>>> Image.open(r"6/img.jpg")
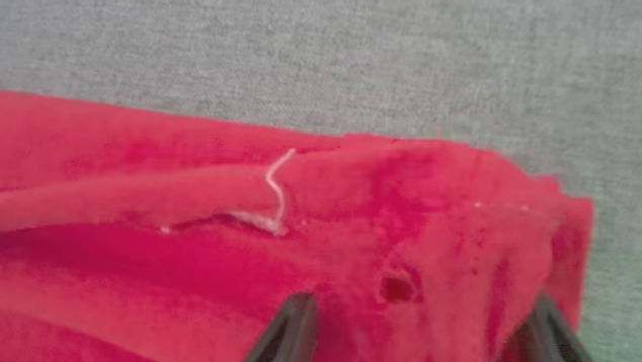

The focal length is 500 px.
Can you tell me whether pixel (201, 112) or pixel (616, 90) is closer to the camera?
Pixel (616, 90)
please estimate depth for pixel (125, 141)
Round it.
14 cm
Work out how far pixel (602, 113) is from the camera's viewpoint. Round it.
12 cm
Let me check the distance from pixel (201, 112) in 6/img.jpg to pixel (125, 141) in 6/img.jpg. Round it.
2 cm
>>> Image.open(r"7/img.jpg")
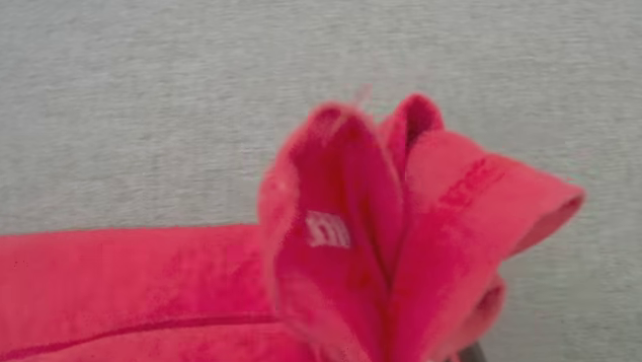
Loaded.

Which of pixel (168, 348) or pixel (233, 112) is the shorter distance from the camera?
Pixel (168, 348)
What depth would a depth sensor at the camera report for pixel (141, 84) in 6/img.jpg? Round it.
15 cm
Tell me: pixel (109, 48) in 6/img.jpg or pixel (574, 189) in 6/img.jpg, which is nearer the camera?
Pixel (574, 189) in 6/img.jpg
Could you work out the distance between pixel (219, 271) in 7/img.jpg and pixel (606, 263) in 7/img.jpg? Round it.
15 cm
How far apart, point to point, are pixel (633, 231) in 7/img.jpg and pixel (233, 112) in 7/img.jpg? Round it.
18 cm
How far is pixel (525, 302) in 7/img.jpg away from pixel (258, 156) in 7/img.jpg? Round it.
13 cm
